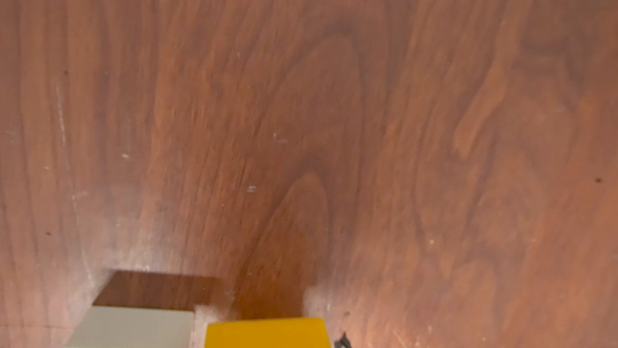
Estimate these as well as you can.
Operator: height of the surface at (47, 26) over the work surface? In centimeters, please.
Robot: 0.0 centimetres
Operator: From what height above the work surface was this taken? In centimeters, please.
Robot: 10.2 centimetres
